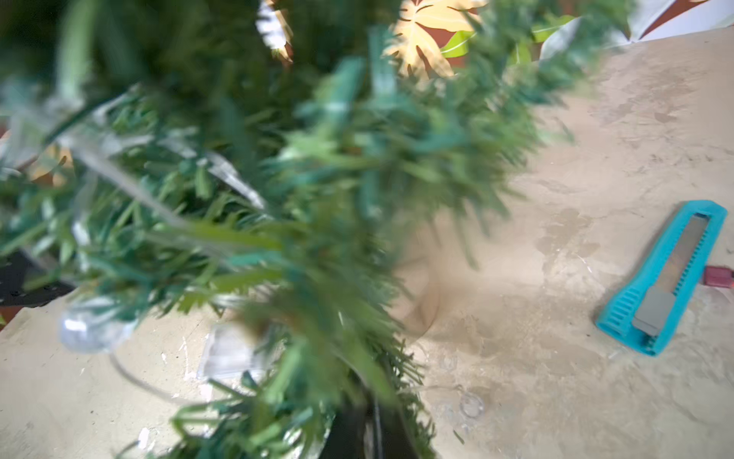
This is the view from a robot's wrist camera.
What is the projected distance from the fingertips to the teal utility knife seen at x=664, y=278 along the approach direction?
3.8 inches
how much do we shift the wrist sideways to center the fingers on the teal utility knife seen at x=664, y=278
8.8 inches right
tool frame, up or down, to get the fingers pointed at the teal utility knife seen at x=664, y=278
down
